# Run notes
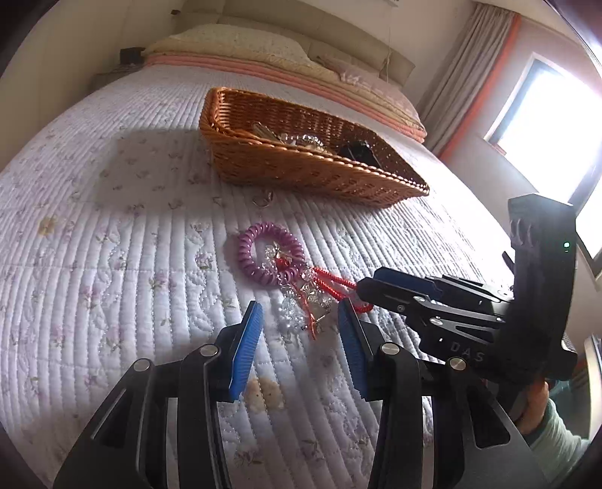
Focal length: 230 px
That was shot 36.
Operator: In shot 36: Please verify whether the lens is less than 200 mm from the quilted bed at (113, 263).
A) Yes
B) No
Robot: A) Yes
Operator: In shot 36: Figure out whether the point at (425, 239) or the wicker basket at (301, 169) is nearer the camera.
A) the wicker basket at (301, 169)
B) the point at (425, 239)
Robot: A) the wicker basket at (301, 169)
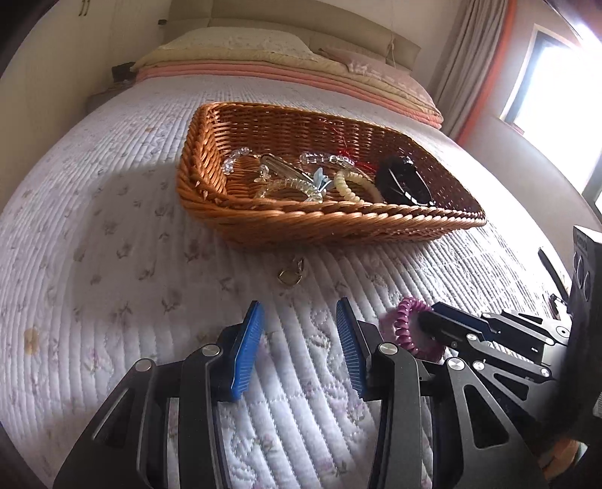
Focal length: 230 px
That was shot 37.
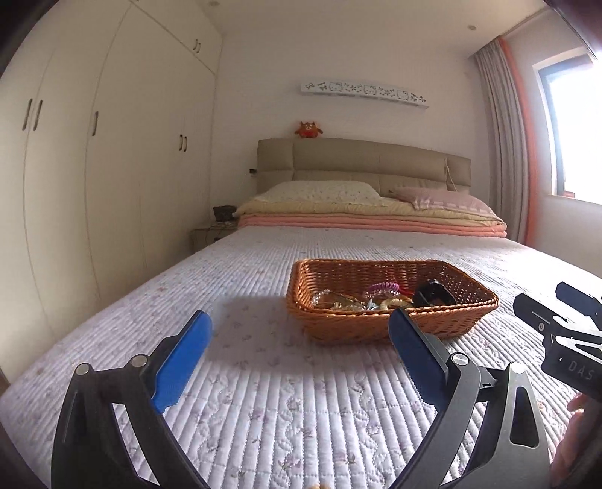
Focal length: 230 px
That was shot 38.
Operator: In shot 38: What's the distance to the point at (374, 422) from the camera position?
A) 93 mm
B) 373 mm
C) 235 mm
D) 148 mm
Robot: D) 148 mm
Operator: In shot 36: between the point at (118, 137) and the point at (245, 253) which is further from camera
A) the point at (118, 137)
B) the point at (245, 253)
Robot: A) the point at (118, 137)
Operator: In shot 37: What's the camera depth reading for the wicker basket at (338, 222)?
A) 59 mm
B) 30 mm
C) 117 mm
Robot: C) 117 mm
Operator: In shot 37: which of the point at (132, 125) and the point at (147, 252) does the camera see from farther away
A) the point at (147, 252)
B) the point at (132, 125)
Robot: B) the point at (132, 125)
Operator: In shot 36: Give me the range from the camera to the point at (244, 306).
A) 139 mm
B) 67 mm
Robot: A) 139 mm
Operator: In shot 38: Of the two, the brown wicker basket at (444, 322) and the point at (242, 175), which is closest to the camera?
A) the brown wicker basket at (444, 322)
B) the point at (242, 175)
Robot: A) the brown wicker basket at (444, 322)
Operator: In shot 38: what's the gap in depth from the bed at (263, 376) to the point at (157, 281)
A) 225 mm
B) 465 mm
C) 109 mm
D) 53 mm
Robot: A) 225 mm
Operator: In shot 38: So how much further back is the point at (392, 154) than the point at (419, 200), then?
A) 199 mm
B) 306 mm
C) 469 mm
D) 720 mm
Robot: C) 469 mm
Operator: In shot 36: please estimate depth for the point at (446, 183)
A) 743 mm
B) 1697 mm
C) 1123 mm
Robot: A) 743 mm
